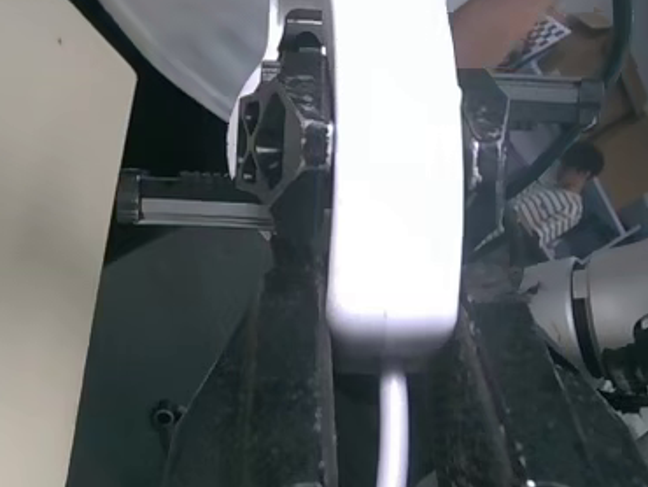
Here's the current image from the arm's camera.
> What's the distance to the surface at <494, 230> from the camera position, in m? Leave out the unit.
0.092
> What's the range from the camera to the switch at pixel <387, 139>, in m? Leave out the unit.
0.076
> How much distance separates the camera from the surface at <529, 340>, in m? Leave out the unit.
0.074
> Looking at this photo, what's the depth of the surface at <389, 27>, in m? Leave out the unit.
0.083
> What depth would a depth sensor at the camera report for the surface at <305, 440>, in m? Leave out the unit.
0.062
